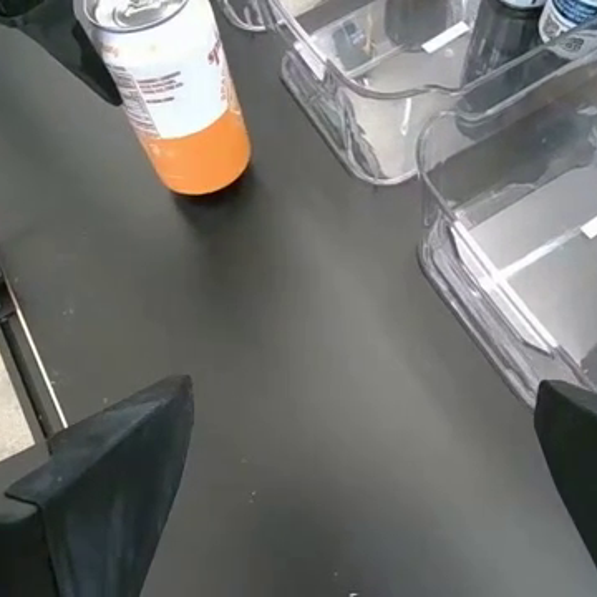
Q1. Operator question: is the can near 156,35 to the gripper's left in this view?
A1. yes

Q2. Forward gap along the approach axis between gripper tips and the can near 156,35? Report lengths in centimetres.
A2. Approx. 19.3 centimetres.

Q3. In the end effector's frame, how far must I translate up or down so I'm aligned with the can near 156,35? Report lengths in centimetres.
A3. Up by 8.6 centimetres.

